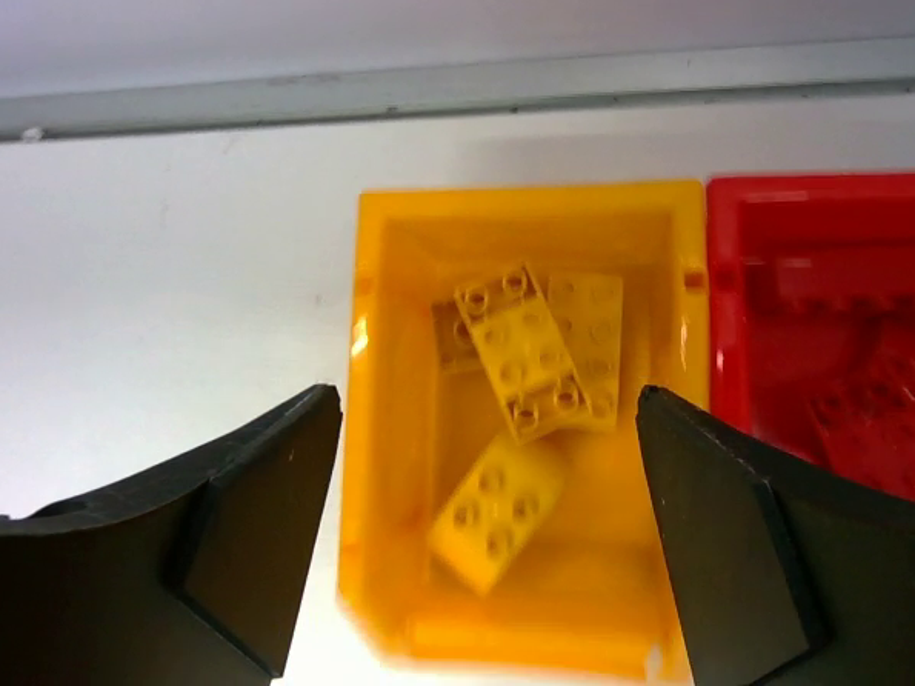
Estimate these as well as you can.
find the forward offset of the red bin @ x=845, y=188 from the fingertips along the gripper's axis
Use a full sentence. To be level with the red bin @ x=845, y=188, the gripper must still advance 7.7 centimeters.
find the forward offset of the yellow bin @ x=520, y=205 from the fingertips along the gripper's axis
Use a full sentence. To be level with the yellow bin @ x=520, y=205, the gripper must still advance 8.7 centimeters.
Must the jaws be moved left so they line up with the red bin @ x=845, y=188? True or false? False.
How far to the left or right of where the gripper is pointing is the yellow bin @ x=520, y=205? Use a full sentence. The lateral move that lines the hand up with the yellow bin @ x=520, y=205 is 1.2 centimeters to the right.
